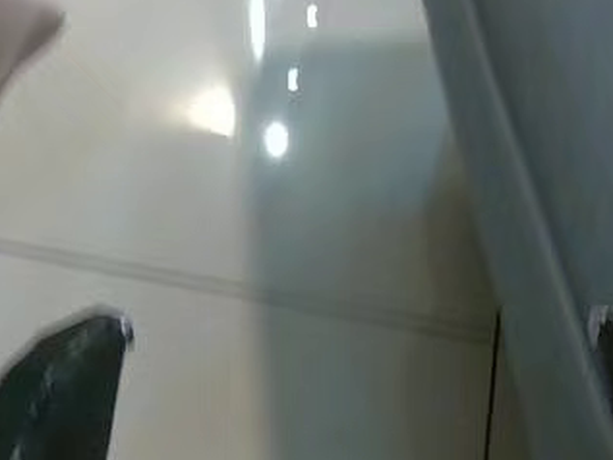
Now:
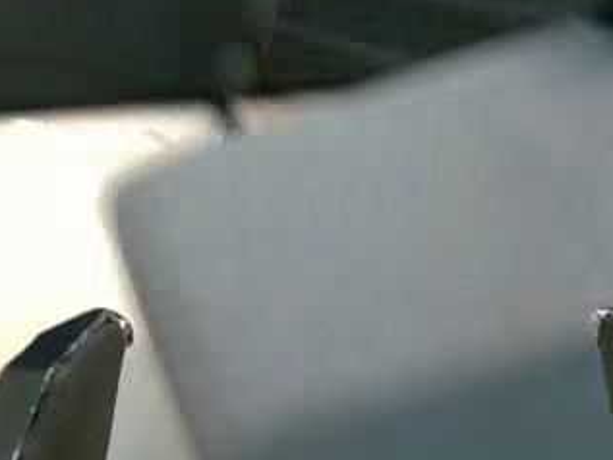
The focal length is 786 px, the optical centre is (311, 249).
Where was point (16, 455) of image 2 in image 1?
on the gripper
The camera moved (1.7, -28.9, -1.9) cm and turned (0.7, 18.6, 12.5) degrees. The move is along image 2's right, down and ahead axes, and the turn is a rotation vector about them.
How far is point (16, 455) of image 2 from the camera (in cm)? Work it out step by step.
In image 1: it moves with the camera, so can't triangulate
Depth by eye ~ 7.7 cm
